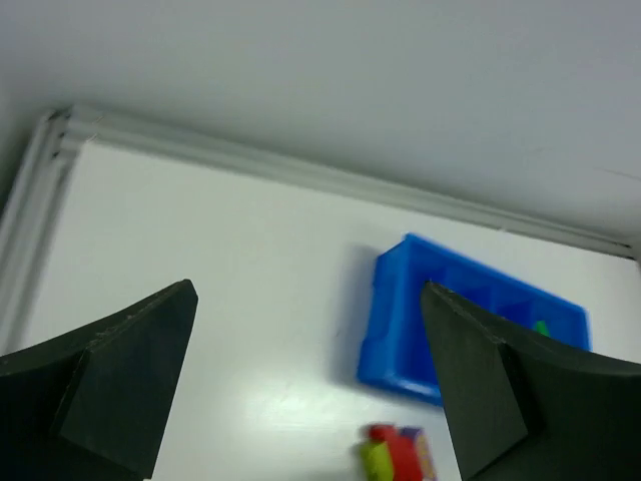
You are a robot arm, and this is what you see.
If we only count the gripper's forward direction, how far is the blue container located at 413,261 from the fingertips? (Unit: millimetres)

250 millimetres

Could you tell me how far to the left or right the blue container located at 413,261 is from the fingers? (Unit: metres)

right: 0.133 metres

